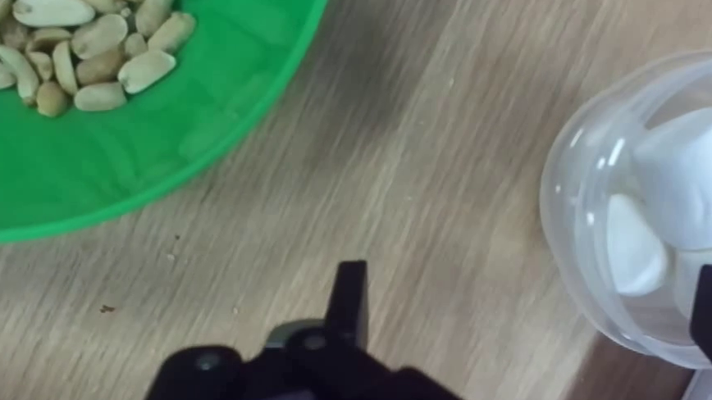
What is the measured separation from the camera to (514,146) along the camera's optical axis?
0.215 m

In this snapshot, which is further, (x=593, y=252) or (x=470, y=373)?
(x=470, y=373)

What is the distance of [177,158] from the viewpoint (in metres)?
0.147

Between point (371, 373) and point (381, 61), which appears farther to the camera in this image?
point (381, 61)

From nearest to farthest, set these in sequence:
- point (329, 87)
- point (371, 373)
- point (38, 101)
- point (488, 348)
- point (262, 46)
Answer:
point (371, 373) → point (262, 46) → point (38, 101) → point (329, 87) → point (488, 348)

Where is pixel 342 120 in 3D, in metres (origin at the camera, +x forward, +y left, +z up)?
(0.206, 0.004, 0.027)

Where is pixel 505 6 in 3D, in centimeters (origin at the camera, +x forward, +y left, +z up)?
(20.8, -5.3, 6.8)

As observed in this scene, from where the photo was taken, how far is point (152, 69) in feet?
0.598

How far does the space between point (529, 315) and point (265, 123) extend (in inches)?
4.77

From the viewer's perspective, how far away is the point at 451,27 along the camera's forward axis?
0.206 meters

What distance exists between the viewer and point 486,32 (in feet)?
0.682

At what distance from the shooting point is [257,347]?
0.704 feet

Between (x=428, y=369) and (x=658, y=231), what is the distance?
101 millimetres

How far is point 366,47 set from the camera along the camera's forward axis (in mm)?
204

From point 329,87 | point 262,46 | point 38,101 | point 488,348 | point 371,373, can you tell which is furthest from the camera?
point 488,348

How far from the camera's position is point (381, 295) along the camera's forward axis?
0.217m

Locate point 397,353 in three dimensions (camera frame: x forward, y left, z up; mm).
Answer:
(222, -16, -57)

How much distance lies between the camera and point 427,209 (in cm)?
21.4

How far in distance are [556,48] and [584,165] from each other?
72 mm

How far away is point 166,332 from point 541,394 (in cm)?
14.3

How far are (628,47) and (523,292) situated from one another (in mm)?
100

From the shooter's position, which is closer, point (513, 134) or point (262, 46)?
point (262, 46)
